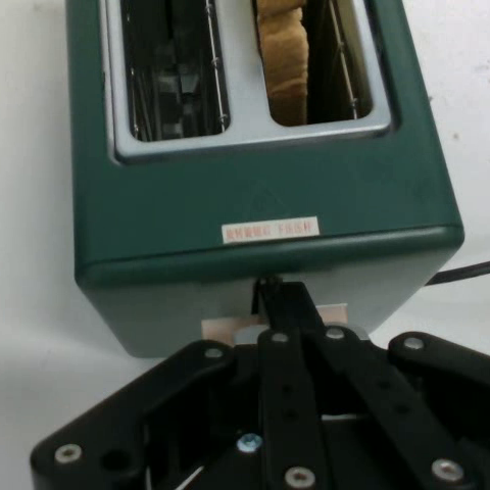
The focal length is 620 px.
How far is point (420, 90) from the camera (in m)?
0.211
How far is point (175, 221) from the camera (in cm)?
19.4
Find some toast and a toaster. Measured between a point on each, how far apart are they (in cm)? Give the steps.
Toast: pixel (282, 61), depth ≈ 20.7 cm
Toaster: pixel (266, 184), depth ≈ 19.6 cm
Offset in the image plane ≈ 4.3 cm
Depth offset = 20.7 − 19.6 = 1.1 cm
Total distance = √(offset in the image plane² + depth offset²) = √(4.3² + 1.1²) = 4.4 cm
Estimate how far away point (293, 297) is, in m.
0.183
